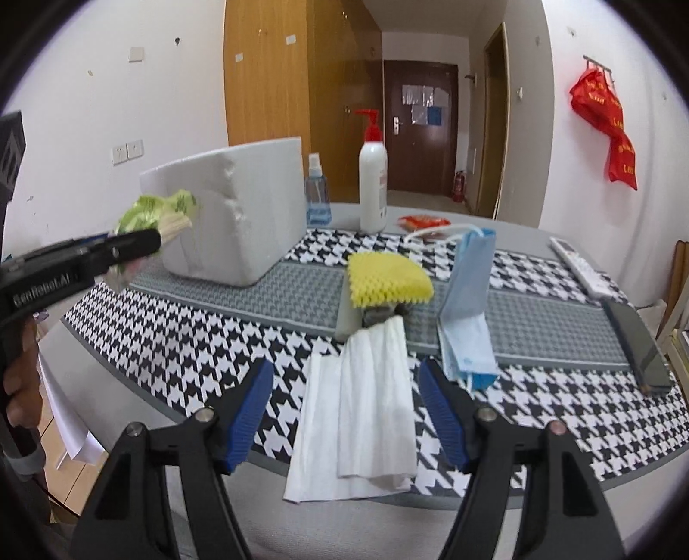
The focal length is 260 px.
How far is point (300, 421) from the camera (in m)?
0.162
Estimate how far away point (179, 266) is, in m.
0.318
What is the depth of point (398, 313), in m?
0.254
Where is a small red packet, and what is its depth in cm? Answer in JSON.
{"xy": [424, 222], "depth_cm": 40.3}
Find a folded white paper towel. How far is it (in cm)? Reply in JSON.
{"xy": [366, 409], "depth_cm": 15.7}
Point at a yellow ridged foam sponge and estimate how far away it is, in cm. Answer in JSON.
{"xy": [388, 280], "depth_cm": 19.9}
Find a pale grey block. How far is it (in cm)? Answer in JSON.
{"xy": [349, 315], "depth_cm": 24.3}
